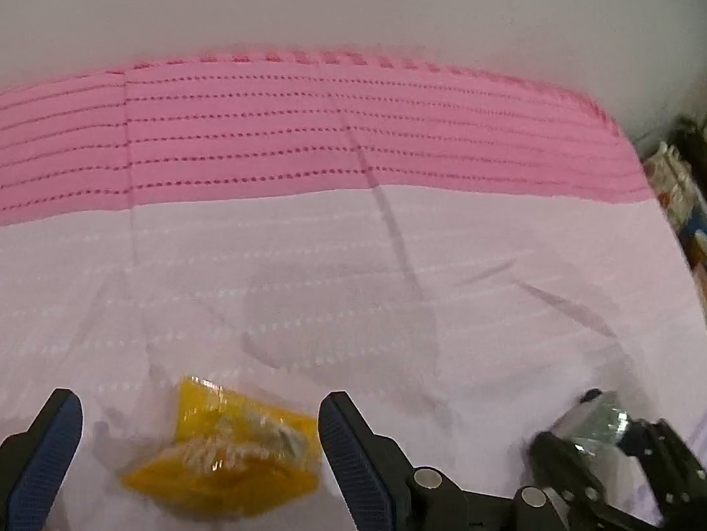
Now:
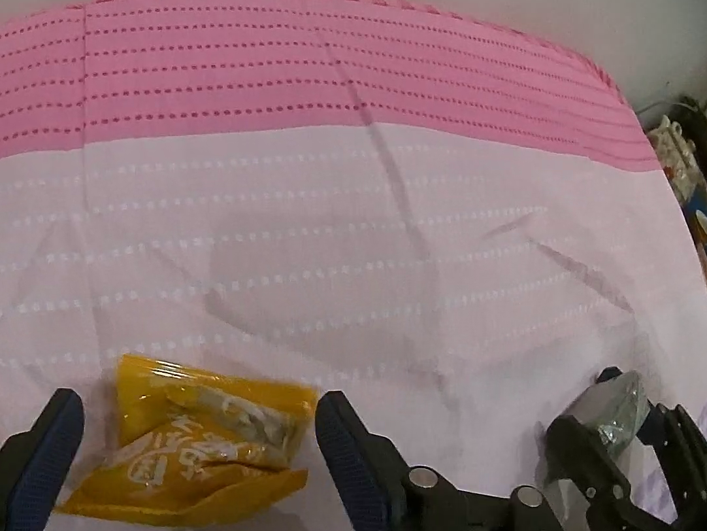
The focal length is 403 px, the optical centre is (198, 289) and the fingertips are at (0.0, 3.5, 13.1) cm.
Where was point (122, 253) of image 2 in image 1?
[170, 300]
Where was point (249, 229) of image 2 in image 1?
[274, 281]
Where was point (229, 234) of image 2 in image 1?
[257, 285]
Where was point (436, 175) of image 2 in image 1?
[431, 229]
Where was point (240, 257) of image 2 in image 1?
[267, 304]
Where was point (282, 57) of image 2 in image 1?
[300, 125]
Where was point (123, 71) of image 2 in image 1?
[163, 138]
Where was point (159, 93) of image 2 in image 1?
[195, 161]
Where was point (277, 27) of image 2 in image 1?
[295, 95]
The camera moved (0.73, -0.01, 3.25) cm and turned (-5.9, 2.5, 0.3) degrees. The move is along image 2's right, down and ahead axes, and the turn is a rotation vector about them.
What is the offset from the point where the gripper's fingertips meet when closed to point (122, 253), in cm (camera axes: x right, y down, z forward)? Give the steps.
Same point in image 1: (170, 300)
Lens distortion: small
Without the rotation = (170, 300) rotated by (5.9, -2.5, -0.3) degrees = (152, 259)
Shift in x = 152 − 122 = 30 px
Pixels from centre = 152 − 198 = -46 px
Depth = (focal length × move right − pixels from centre × move ahead) ÷ shift = (403 × 0.73 − (-46) × 3.25) ÷ 30 = (294.19 − (-149.5)) ÷ 30 = 443.69 ÷ 30 = 14.8 cm
Right of the camera = (x − centre x) × depth ÷ focal length = (122 − 198) × 14.8 ÷ 403 = -2.8 cm
Down from the camera = (y − centre y) × depth ÷ focal length = (253 − 289) × 14.8 ÷ 403 = -1.3 cm
From the fingertips = (right, down, depth) − fingertips = (-2.8, -1.3, 14.8) − (0.0, 3.5, 13.1) = (-2.8, -4.8, 1.7) cm
Between the fingers? no
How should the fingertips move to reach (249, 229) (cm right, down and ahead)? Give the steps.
Same point in image 1: (274, 281)
Lens distortion: small
Without the rotation = (274, 281) rotated by (5.9, -2.5, -0.3) degrees = (256, 239)
Shift in y = 239 − 229 = 10 px
Pixels from centre = 239 − 289 = -50 px
Depth = (focal length × move down − pixels from centre × move ahead) ÷ shift = (403 × (-0.01) − (-50) × 3.25) ÷ 10 = (-4.03 − (-162.5)) ÷ 10 = 158.47 ÷ 10 = 15.8 cm
Right of the camera = (x − centre x) × depth ÷ focal length = (249 − 198) × 15.8 ÷ 403 = 2.0 cm
Down from the camera = (y − centre y) × depth ÷ focal length = (229 − 289) × 15.8 ÷ 403 = -2.4 cm
From the fingertips = (right, down, depth) − fingertips = (2.0, -2.4, 15.8) − (0.0, 3.5, 13.1) = (2.0, -5.9, 2.7) cm
Between the fingers? no
